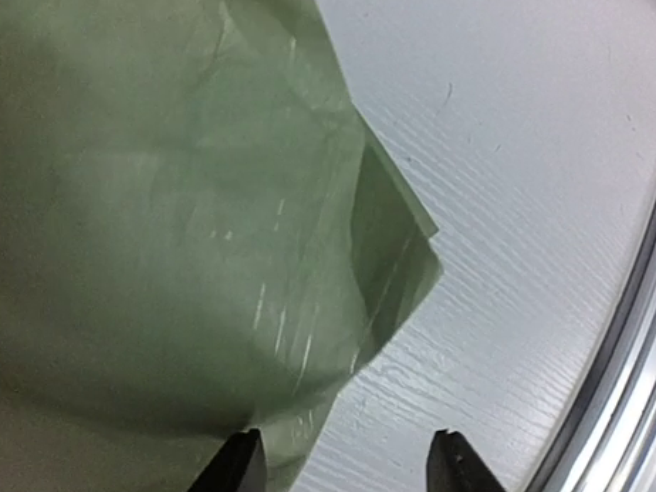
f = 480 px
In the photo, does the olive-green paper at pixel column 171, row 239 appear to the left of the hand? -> Yes
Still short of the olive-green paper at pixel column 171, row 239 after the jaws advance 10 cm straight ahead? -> No
